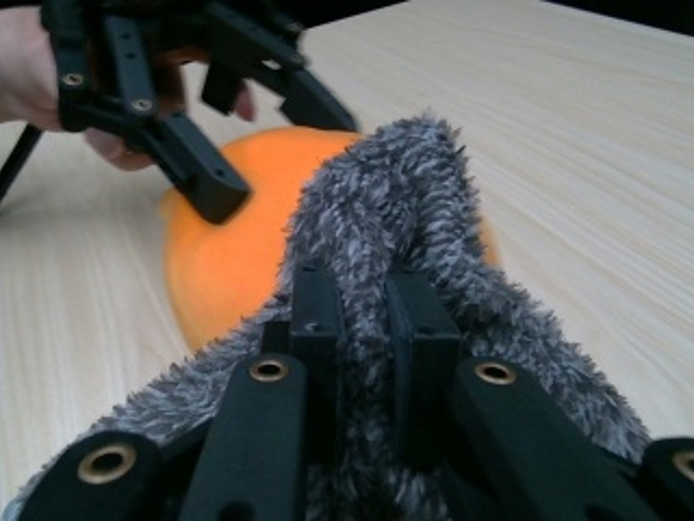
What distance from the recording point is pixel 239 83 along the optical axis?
225 millimetres

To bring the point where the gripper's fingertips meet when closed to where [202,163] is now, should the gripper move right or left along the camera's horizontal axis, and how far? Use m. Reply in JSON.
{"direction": "left", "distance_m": 0.046}

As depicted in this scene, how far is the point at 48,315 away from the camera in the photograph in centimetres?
24.1

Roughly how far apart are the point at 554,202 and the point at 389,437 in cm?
24.9

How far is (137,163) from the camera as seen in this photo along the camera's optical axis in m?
0.215

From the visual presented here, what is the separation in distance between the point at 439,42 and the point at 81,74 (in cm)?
42.4

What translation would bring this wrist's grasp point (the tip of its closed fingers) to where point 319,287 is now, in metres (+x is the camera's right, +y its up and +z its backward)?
(-0.004, 0.002, 0.030)

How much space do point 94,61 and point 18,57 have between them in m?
0.064

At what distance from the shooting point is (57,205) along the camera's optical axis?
0.319 m

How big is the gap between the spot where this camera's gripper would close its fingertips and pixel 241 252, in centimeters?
3.3

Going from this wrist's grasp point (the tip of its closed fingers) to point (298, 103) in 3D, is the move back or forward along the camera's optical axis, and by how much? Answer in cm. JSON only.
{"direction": "forward", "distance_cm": 9.3}

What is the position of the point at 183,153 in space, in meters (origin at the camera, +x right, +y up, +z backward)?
(-0.056, 0.036, -0.156)

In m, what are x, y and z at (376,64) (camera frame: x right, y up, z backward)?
(0.028, 0.193, -0.466)

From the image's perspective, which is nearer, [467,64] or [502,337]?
[502,337]

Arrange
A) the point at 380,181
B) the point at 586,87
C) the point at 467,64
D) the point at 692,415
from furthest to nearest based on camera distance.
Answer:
the point at 467,64
the point at 586,87
the point at 692,415
the point at 380,181

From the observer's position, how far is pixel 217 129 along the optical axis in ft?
1.271

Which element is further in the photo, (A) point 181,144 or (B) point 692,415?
(B) point 692,415

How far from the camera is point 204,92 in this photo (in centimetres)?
23.2

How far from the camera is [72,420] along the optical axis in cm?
19.6

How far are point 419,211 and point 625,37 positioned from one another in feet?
1.637

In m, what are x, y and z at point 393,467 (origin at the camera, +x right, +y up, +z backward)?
(0.007, -0.033, -0.077)

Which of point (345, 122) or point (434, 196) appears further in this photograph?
point (345, 122)

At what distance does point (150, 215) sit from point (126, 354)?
4.45 inches

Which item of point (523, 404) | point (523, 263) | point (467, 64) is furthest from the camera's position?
point (467, 64)

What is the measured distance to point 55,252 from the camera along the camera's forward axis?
28.0cm

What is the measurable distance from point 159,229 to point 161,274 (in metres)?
0.042

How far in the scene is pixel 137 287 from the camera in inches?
10.03
